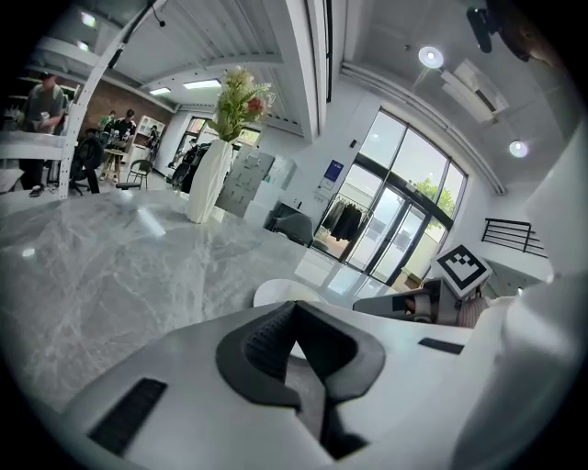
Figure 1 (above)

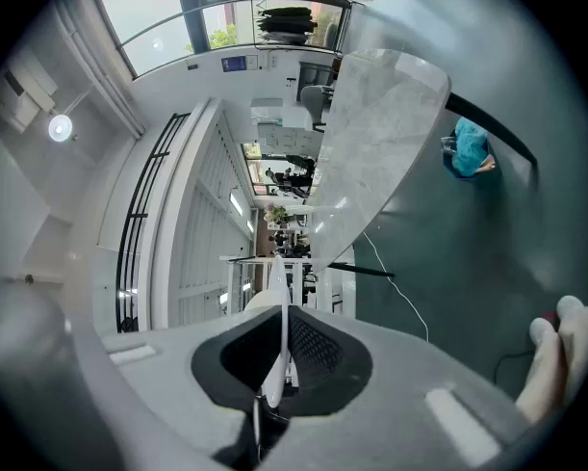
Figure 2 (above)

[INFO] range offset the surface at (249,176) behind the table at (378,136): 4.62 metres
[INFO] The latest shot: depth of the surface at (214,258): 3.34 metres
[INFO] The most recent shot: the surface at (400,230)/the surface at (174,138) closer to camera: the surface at (400,230)
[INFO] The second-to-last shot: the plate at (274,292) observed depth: 0.23 metres
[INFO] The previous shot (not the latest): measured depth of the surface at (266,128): 3.02 metres
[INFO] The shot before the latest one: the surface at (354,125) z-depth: 2.69 metres
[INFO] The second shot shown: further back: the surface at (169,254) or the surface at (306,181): the surface at (306,181)
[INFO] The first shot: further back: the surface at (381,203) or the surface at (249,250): the surface at (381,203)
